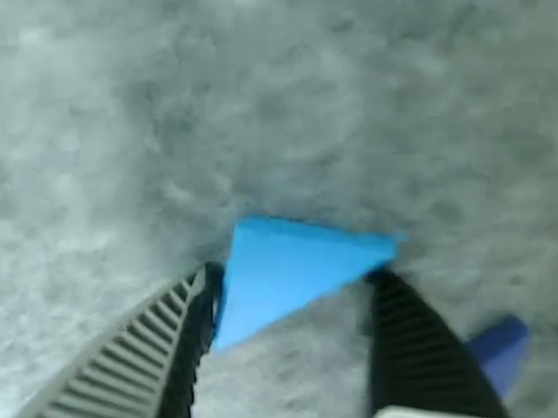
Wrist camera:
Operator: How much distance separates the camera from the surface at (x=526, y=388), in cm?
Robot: Its depth is about 13.9 cm.
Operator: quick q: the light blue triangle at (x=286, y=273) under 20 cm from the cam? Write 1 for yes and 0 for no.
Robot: 1
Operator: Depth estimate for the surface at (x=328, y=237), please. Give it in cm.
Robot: Depth: 11.1 cm.
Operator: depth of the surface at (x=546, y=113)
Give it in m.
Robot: 0.101 m, roughly.
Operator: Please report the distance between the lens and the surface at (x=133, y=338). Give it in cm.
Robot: About 9.6 cm from the camera.
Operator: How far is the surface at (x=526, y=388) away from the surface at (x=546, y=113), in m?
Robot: About 0.078 m.
